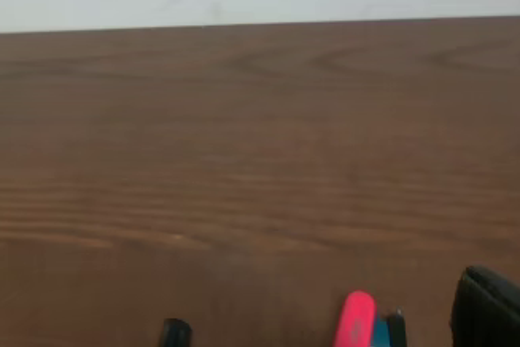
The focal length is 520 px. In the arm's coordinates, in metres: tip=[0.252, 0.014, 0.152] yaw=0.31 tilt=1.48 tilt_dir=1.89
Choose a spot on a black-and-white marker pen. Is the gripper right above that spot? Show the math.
Black-and-white marker pen: at (175, 339)
Where the gripper would land: below the picture
Gap right in the picture: about -0.026 m
Gap up in the picture: about 0.096 m
Picture right, in the arm's axes = (cos(yaw), sin(yaw)) = (cos(0.31), sin(0.31)) = (0.952, 0.305)
Picture up, in the arm's axes = (-sin(yaw), cos(yaw)) = (-0.305, 0.952)
Move = gap right * picture right + gap up * picture up = -0.026 * (0.952, 0.305) + 0.096 * (-0.305, 0.952) = (-0.054, 0.083) m
Target = tip + move = (0.252, 0.014) + (-0.054, 0.083) = (0.198, 0.097) m
Distance to move = sqrt((-0.054)^2 + 0.083^2) = 0.099 m
Lined up (within 0.02 m)? 0.099 >= 0.02, so no
